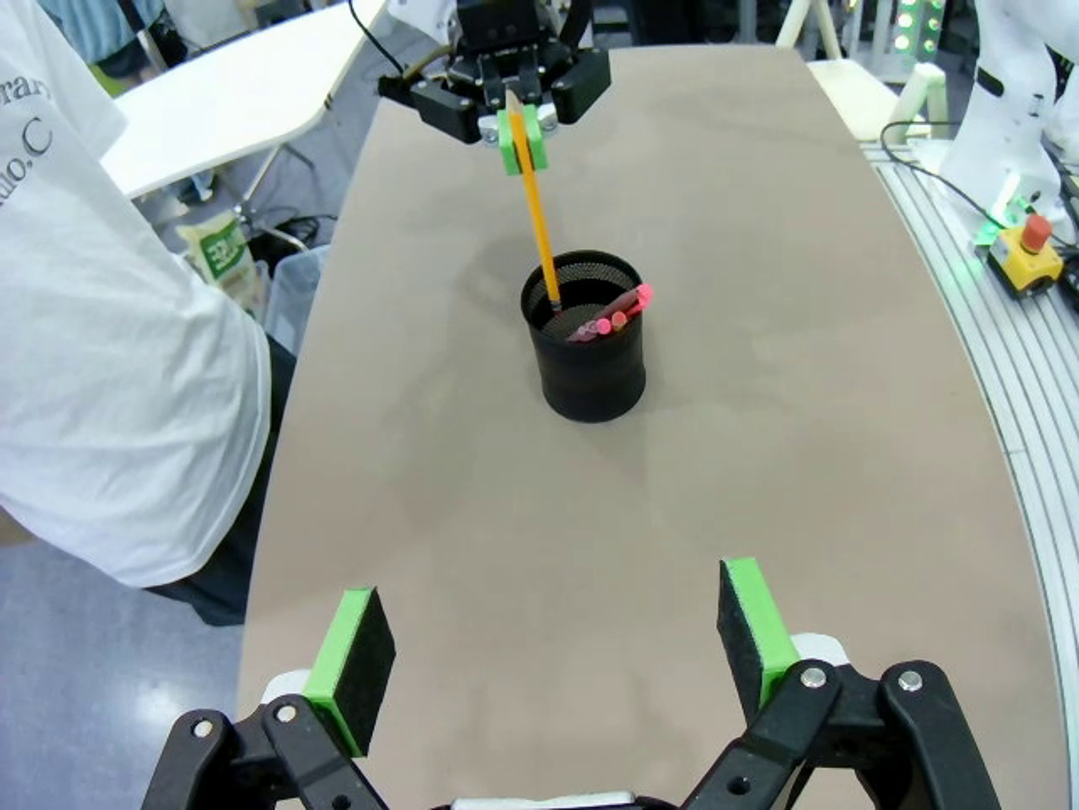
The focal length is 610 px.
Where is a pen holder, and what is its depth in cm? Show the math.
Position in the image: (594, 380)
Endpoints: (580, 251), (586, 420)
Size in pixels = sqrt((586 - 580)**2 + (420 - 251)**2) = 169 px
Physical size ~ 12.3 cm
Depth = focal length * physical size / size in pixels = 610 * 12.3 / 169 = 44.4 cm
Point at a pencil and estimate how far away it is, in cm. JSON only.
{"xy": [511, 100], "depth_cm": 34.7}
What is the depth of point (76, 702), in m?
1.37
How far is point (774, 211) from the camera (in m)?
0.55
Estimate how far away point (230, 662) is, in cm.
138.5
